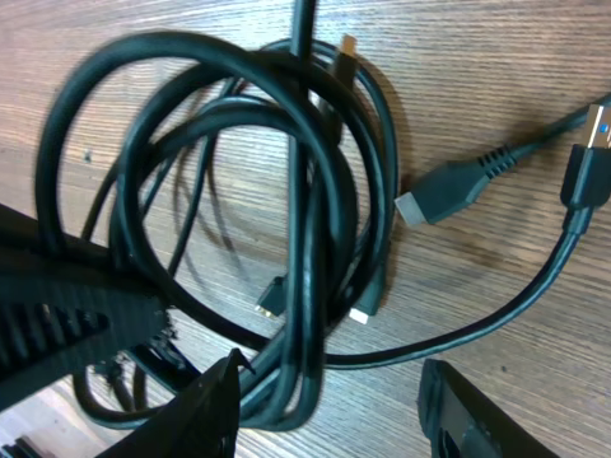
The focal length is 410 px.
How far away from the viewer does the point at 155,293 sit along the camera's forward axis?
12.4 centimetres

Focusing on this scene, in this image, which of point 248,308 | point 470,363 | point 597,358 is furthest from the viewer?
point 248,308

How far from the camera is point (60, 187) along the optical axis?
0.363m

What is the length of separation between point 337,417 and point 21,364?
0.163m

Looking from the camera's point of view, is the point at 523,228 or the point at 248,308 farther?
the point at 248,308

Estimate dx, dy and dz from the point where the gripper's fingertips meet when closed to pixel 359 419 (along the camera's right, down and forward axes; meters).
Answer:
(0.023, 0.069, 0.128)

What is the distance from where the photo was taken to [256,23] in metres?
0.220

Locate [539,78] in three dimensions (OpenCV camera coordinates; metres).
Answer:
(0.089, -0.057, 0.149)

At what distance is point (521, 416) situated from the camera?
0.567 ft

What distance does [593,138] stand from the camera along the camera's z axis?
0.116 m

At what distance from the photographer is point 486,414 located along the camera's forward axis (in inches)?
2.57

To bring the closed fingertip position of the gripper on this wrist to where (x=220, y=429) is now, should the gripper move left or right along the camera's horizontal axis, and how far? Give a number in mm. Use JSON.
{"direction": "left", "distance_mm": 23}

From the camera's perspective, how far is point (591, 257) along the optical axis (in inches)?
5.84

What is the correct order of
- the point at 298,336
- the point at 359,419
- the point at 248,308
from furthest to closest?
1. the point at 248,308
2. the point at 359,419
3. the point at 298,336

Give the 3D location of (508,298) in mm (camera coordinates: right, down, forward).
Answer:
(86, 29, 168)

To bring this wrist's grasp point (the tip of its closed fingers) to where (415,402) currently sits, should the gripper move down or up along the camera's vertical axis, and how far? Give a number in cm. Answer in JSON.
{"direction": "down", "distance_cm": 5.2}

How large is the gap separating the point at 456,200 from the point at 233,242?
141mm

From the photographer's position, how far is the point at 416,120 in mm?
179

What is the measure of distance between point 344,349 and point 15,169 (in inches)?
14.42

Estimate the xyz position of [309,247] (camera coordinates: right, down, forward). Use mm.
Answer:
(1, 5, 101)

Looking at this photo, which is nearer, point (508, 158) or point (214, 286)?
point (508, 158)

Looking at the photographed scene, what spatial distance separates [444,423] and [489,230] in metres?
0.110

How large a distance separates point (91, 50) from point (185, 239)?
0.160m

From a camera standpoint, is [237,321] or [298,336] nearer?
[298,336]

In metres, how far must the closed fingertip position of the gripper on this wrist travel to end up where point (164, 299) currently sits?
0.060

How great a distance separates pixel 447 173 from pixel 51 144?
0.135 m

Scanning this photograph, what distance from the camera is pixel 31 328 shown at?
0.117 meters
